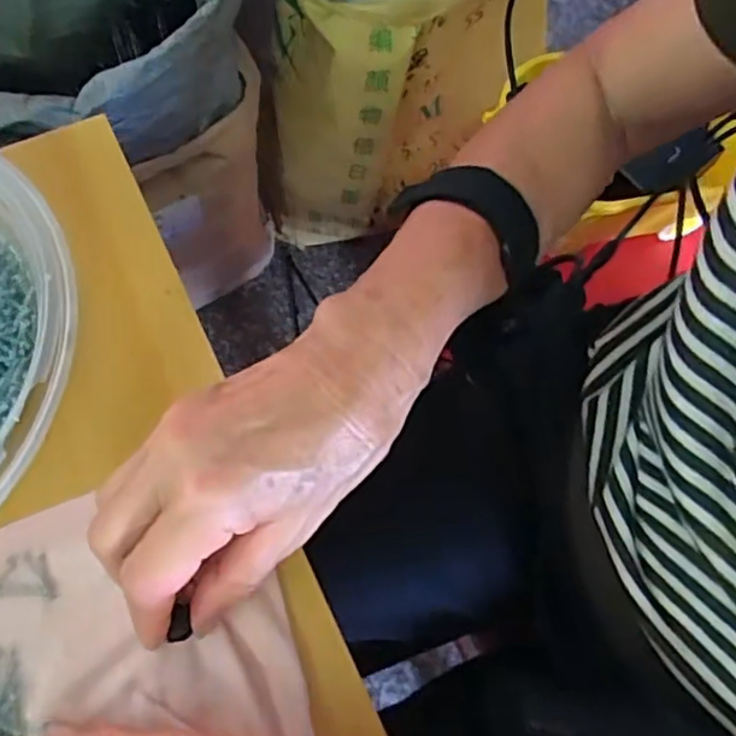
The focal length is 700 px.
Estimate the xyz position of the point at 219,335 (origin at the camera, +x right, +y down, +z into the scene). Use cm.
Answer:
(-19.7, -4.6, 88.7)

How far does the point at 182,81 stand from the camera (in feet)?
1.68

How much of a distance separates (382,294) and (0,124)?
344 mm

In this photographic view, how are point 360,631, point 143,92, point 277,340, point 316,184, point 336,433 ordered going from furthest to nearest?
point 277,340 → point 316,184 → point 143,92 → point 360,631 → point 336,433

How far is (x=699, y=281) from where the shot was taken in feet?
0.92

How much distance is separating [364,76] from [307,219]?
224 mm

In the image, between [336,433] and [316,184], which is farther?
[316,184]

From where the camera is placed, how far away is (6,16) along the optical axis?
592mm

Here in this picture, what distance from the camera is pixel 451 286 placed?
0.29m

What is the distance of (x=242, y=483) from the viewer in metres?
0.23

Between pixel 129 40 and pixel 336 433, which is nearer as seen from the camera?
pixel 336 433

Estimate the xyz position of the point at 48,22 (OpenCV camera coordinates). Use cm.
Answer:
(-31.5, -34.2, 61.7)

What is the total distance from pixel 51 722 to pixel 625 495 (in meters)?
0.27

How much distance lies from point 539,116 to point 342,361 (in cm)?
16.4

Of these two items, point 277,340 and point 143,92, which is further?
point 277,340

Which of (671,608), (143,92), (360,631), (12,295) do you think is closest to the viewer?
(12,295)

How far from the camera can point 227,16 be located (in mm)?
520

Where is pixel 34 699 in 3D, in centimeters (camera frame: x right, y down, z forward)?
(-13.0, 12.6, 26.6)

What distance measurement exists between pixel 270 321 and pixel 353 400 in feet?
2.16

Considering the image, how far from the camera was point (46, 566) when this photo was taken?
0.28 meters

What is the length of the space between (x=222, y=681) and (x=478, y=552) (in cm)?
17.2

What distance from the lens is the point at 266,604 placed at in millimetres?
291

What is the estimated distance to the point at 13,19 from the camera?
1.962 feet
